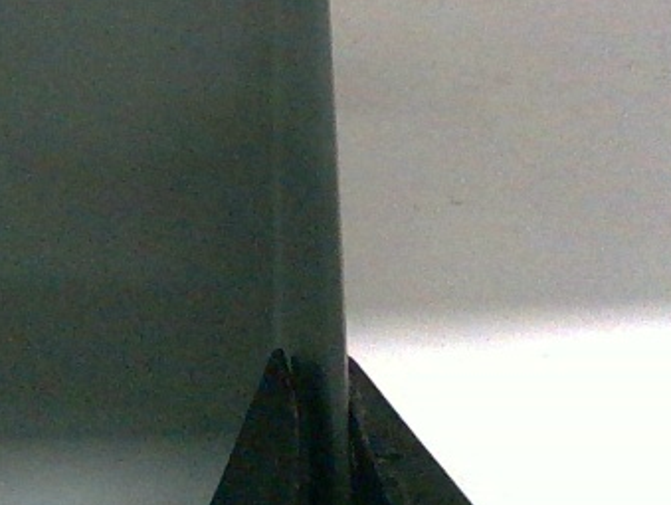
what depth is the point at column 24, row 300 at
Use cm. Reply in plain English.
That's 11.3 centimeters.
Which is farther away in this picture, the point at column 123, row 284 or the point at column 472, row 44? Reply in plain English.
The point at column 472, row 44 lies farther out.
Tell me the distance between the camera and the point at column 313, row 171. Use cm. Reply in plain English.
11.9 centimeters.
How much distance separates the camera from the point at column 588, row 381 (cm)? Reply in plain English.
That's 20.3 centimeters.
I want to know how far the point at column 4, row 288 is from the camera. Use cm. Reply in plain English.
It's about 11.4 centimeters away.
